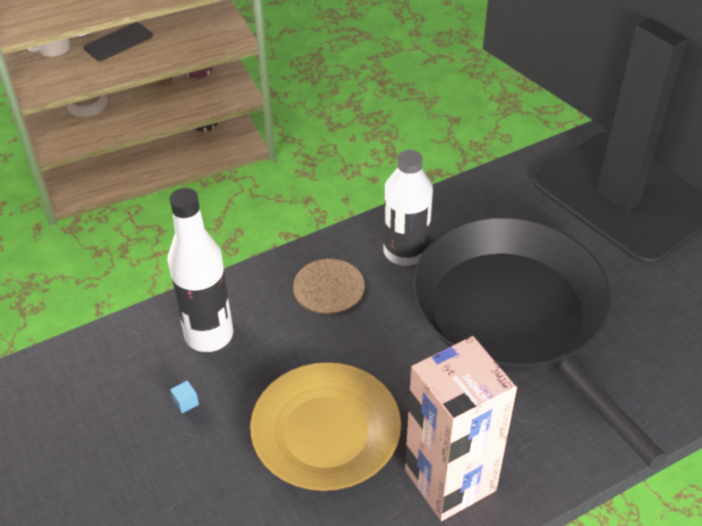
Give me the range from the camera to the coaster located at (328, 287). 49.9 inches
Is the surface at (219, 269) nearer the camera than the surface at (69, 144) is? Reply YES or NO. YES
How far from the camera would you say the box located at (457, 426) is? 36.3 inches
